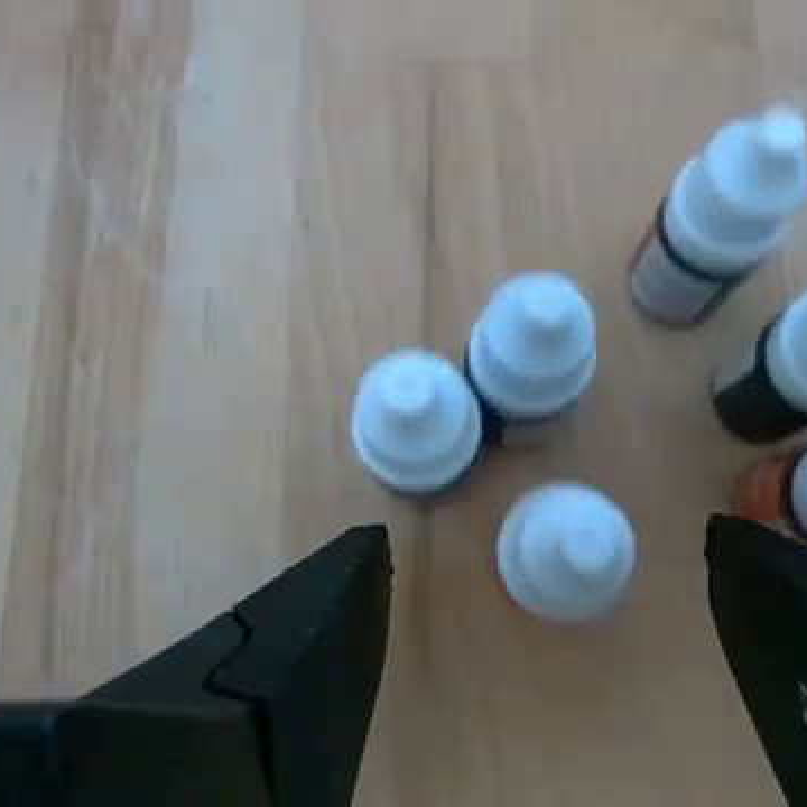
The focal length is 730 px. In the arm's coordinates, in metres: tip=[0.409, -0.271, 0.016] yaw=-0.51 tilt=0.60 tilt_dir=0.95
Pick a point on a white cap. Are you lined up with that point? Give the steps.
White cap: at (568, 536)
Spot straight below the gripper: (543, 538)
Gap right in the image ≈ -0.002 m
Gap up in the image ≈ -0.002 m
Image right, in the arm's axes = (cos(yaw), sin(yaw)) = (cos(-0.51), sin(-0.51)) = (0.873, -0.488)
Image up, in the arm's axes = (-sin(yaw), cos(yaw)) = (0.488, 0.873)
Move = gap right × image right + gap up × image up = -0.002 × (0.873, -0.488) + (-0.002) × (0.488, 0.873) = (-0.003, -0.001) m
Goal = tip + move = (0.409, -0.271) + (-0.003, -0.001) = (0.406, -0.272) m
Distance to move = √((-0.003)² + (-0.001)²) = 0.003 m
Lined up (within 0.02 m)? 0.003 < 0.02, so yes
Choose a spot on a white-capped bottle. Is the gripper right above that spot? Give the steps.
White-capped bottle: at (532, 335)
Spot straight below the gripper: (543, 538)
Gap right in the image ≈ -0.006 m
Gap up in the image ≈ 0.023 m
Image right, in the arm's axes = (cos(yaw), sin(yaw)) = (cos(-0.51), sin(-0.51)) = (0.873, -0.488)
Image up, in the arm's axes = (-sin(yaw), cos(yaw)) = (0.488, 0.873)
Move = gap right × image right + gap up × image up = -0.006 × (0.873, -0.488) + 0.023 × (0.488, 0.873) = (0.006, 0.023) m
Goal = tip + move = (0.409, -0.271) + (0.006, 0.023) = (0.415, -0.248) m
Distance to move = √(0.006² + 0.023²) = 0.024 m
Lined up (within 0.02 m)? 0.024 ≥ 0.02, so no
